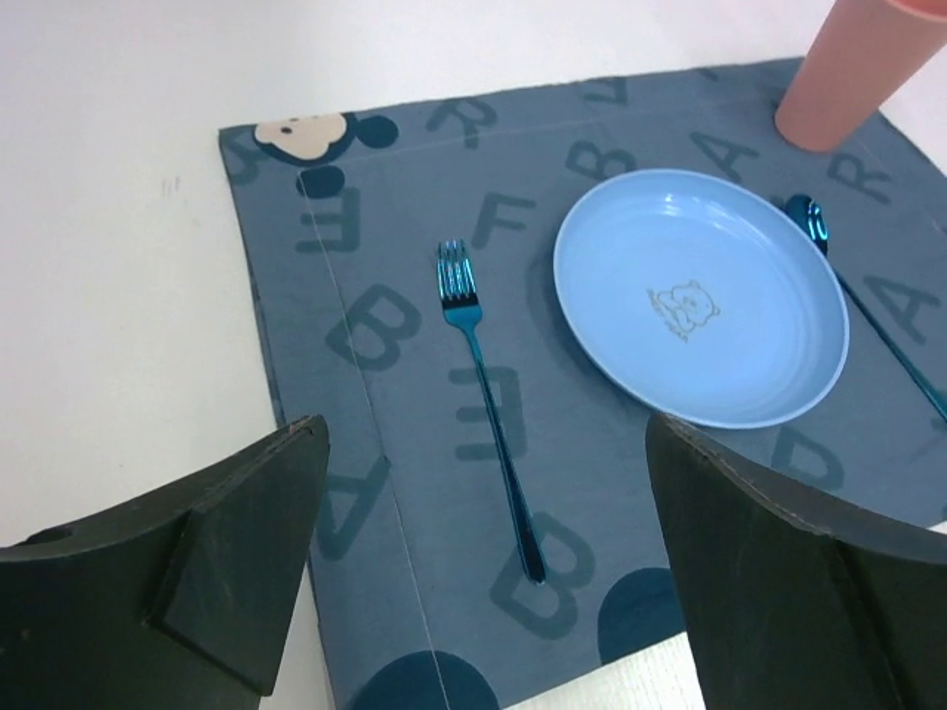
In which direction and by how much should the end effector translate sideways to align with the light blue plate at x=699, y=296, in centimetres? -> Best guess: 14.8 cm to the right.
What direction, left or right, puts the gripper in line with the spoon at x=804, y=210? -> That's right.
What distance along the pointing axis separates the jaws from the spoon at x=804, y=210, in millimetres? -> About 283 mm along the axis.
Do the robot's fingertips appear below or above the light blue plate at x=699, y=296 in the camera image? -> In the camera image, the robot's fingertips are below the light blue plate at x=699, y=296.
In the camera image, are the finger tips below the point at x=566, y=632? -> No.
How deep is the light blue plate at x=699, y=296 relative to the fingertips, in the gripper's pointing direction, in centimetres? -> That'd be 20.9 cm.
